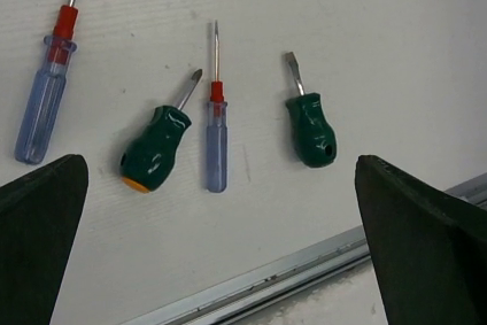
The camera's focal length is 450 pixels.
### If the stubby green flathead stays put, which way does the red collar go to reach it, right or left?
(A) right
(B) left
A

### For the orange butt to reach the red collar, which vertical direction in the image does it need to move?
(A) down
(B) up
B

### With the stubby green flathead as the fixed target, is the red collar moved down or up in the image?
(A) down
(B) up
A

### Getting the orange butt to the stubby green flathead means moving it which way on screen, right or left?
(A) right
(B) left
A

